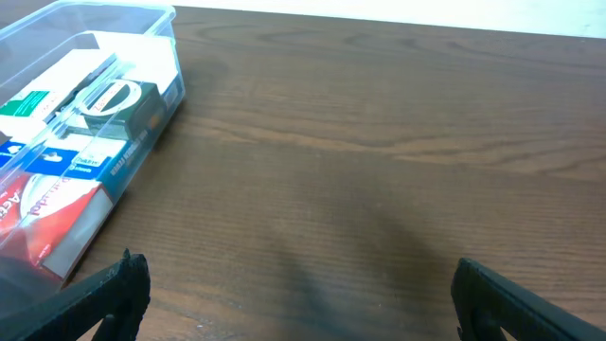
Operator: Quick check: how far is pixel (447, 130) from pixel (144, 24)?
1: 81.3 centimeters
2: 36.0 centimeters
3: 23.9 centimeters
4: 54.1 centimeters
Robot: 2
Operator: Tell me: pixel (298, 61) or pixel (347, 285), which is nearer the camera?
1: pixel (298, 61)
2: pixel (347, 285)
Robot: 2
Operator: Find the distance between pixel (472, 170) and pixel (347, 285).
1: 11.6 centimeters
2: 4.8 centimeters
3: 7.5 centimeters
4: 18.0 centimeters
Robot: 4
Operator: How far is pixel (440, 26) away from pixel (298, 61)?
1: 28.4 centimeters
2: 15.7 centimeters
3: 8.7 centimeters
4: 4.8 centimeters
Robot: 1
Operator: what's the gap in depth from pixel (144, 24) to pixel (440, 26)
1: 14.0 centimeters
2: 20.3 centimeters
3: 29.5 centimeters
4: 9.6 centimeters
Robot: 2
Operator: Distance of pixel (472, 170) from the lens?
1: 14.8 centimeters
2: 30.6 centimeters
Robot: 2
